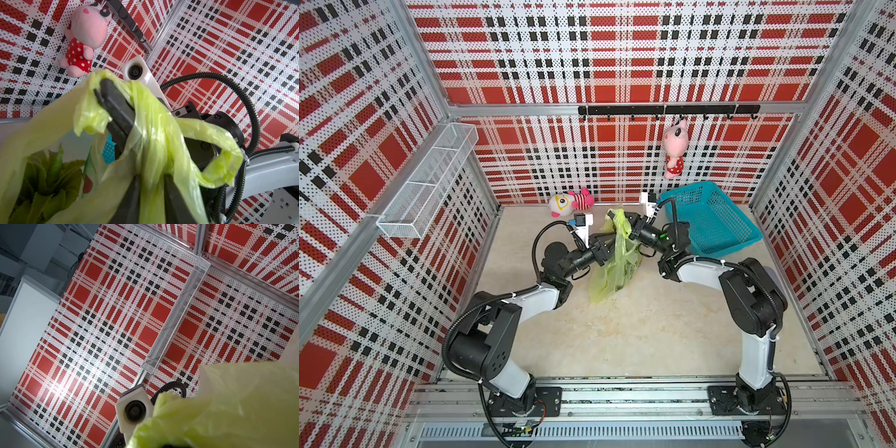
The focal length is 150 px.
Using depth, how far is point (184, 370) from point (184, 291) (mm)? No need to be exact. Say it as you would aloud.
three hundred twenty-two millimetres

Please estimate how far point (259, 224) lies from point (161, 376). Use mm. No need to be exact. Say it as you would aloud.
six hundred millimetres

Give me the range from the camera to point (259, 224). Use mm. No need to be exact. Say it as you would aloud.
three hundred fifty millimetres

